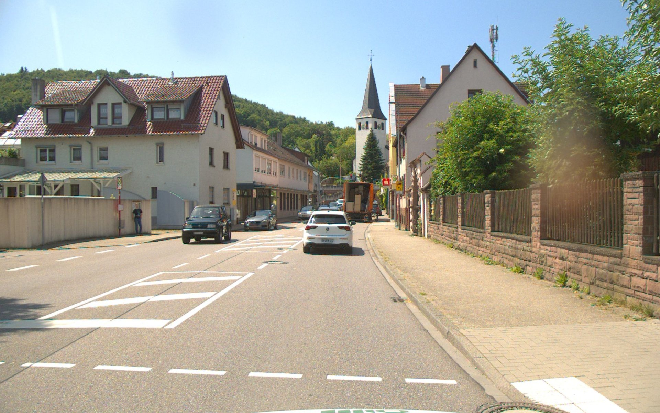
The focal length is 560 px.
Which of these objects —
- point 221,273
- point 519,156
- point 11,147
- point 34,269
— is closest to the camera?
point 221,273

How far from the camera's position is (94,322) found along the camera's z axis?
739 centimetres

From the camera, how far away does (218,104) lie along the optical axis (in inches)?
1780

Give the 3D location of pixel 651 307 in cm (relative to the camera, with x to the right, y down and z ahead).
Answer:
(416, 131, 730)

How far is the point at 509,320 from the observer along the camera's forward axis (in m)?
7.33

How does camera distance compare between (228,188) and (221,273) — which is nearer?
(221,273)

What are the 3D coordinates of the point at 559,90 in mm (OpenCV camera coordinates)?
(4783, -2291, 11826)

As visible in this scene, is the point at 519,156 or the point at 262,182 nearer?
the point at 519,156

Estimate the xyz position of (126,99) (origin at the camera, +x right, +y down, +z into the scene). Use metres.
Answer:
(-15.58, -7.35, 41.41)

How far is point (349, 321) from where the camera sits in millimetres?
7737

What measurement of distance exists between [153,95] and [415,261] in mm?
33631

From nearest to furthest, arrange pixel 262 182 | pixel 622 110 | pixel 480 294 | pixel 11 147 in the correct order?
pixel 622 110, pixel 480 294, pixel 11 147, pixel 262 182

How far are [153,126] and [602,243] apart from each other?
124 ft

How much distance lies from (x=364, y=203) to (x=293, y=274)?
151 ft

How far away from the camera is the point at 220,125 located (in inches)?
1802

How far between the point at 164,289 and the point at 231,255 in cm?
791

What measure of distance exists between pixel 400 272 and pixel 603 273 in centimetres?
509

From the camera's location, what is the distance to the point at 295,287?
1093cm

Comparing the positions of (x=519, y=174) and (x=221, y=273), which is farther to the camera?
(x=519, y=174)

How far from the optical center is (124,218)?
101ft

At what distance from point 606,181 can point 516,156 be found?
942cm

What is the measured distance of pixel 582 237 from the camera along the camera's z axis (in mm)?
9680

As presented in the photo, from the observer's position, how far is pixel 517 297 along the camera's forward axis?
29.9 feet
